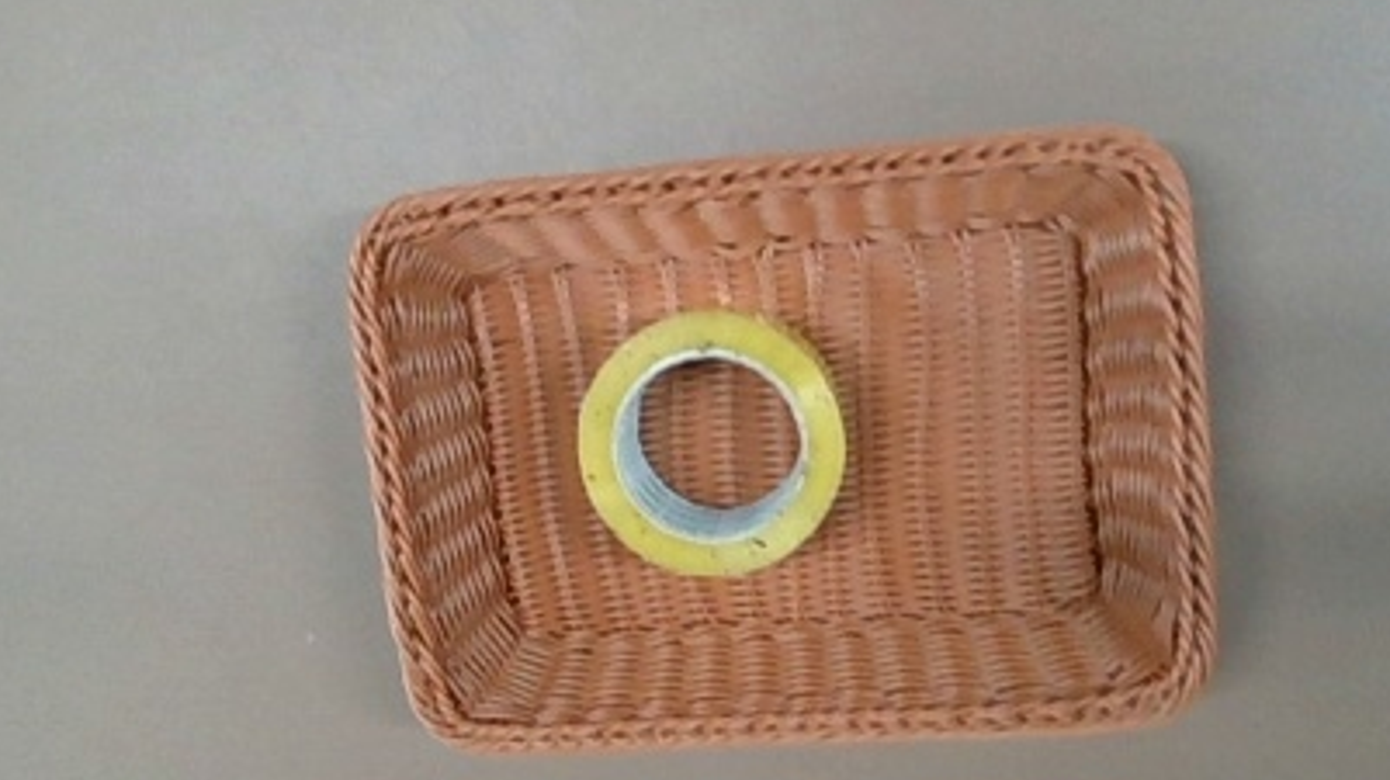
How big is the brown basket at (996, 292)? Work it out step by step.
Actual size ~ 34.5 cm
Opposite edges: (375, 491), (1204, 418)
Size in pixels = sqrt((1204 - 375)**2 + (491 - 418)**2) = 832 px
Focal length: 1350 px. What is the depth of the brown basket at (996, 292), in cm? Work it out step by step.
Distance = focal length * actual size / size in pixels = 1350 * 34.5 / 832 = 56.0 cm
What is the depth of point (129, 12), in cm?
62.9
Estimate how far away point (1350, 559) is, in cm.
59.7
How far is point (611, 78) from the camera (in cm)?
60.7
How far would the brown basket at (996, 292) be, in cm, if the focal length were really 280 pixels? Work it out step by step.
Distance = focal length * actual size / size in pixels = 280 * 34.5 / 832 = 11.6 cm
